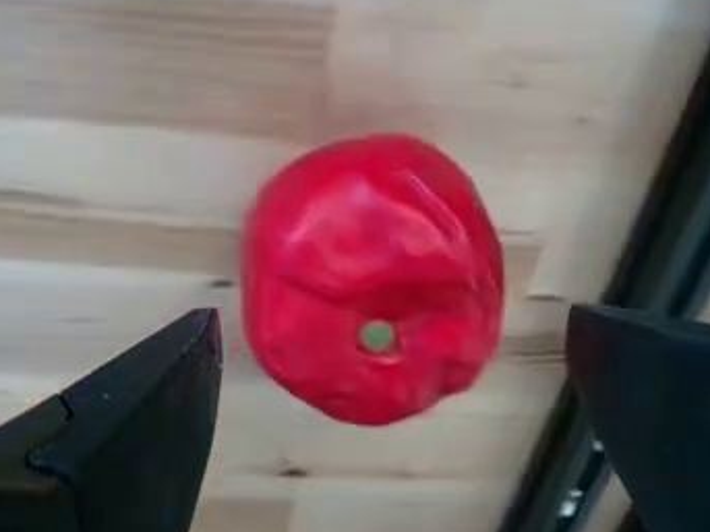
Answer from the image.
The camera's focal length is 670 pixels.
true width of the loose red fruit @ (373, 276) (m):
0.057
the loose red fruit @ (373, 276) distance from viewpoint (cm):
13.6
